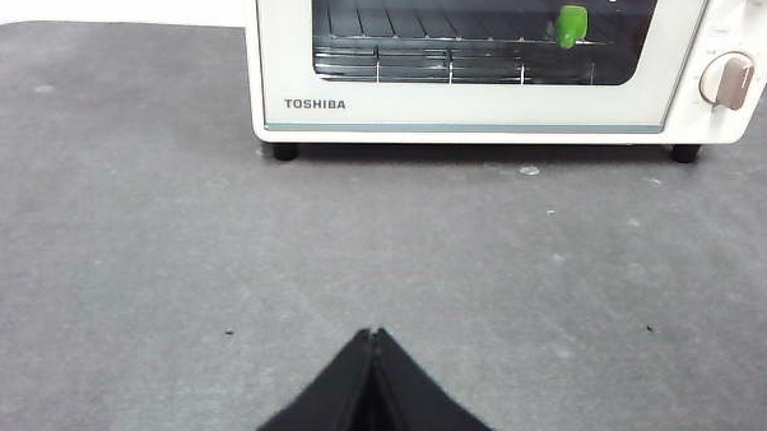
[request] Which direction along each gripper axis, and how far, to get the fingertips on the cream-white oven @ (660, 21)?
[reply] 0.189 meters right; 0.067 meters up; 0.302 meters forward
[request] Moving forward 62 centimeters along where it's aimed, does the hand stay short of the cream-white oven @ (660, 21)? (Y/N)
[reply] N
